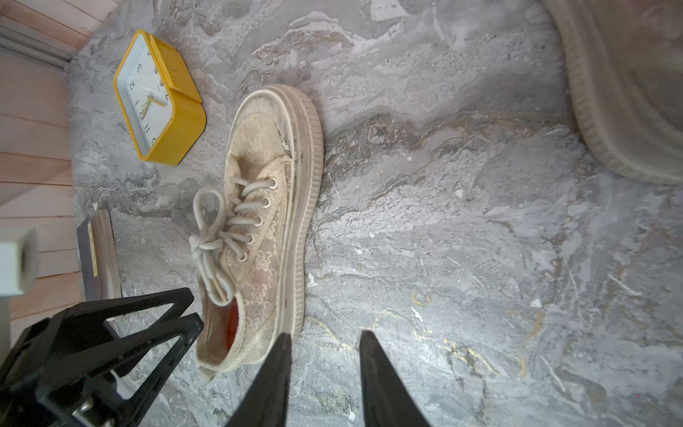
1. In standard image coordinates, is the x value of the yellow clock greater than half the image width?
no
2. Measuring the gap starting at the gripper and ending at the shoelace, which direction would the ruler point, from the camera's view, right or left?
left
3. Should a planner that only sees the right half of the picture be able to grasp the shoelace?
no
